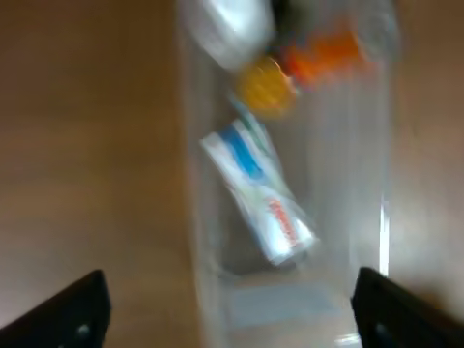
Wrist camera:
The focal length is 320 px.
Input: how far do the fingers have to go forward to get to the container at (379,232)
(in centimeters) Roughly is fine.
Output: 21
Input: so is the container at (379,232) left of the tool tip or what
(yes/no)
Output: No
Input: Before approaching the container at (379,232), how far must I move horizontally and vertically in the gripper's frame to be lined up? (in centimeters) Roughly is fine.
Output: 16 to the right, then 14 down
